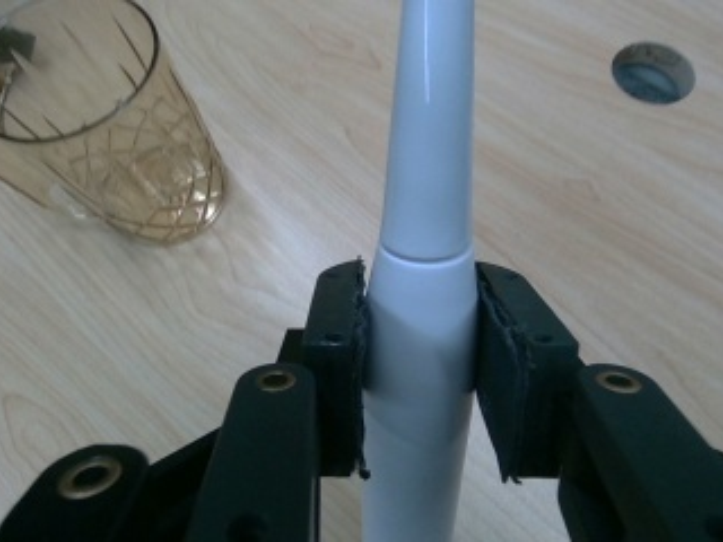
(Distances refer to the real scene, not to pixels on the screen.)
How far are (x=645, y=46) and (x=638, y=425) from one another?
32.6 centimetres

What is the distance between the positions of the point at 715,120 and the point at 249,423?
32.8cm

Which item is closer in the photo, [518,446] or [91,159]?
[518,446]

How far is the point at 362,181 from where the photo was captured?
0.918ft

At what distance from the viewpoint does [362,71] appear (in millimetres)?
309

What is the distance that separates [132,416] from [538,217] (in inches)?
9.14

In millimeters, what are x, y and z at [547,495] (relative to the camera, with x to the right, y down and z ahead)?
(83, 100, 215)

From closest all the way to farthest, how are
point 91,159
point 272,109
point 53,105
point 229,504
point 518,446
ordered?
point 229,504 → point 518,446 → point 91,159 → point 53,105 → point 272,109

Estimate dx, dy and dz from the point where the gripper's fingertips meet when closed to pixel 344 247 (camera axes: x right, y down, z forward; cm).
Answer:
(-2.1, -2.1, 15.4)

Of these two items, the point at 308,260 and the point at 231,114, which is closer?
the point at 308,260

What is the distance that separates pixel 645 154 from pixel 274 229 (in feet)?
0.703

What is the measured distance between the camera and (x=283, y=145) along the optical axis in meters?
0.292

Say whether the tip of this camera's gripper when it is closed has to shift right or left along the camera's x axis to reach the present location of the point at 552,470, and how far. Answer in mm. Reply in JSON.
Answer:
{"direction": "right", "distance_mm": 19}

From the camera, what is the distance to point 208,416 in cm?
23.8

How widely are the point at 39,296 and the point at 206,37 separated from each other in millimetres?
194

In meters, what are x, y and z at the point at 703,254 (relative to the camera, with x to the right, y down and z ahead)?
(0.179, -0.009, 0.251)

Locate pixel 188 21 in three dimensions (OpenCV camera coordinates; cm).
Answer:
(-11.7, -16.9, 33.4)

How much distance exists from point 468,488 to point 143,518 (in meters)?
0.190

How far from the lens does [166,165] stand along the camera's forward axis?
22.4 cm

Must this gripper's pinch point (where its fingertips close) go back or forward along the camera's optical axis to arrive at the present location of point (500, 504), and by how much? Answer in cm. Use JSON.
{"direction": "forward", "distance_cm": 10.3}

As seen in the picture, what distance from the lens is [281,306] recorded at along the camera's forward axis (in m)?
0.256

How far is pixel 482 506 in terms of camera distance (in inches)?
8.48

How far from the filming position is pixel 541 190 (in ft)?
0.888

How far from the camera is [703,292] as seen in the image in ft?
0.800

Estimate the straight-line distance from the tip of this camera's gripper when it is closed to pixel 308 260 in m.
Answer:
0.158

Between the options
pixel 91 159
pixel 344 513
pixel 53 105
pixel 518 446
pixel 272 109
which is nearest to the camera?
pixel 518 446

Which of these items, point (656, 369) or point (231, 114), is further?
point (231, 114)
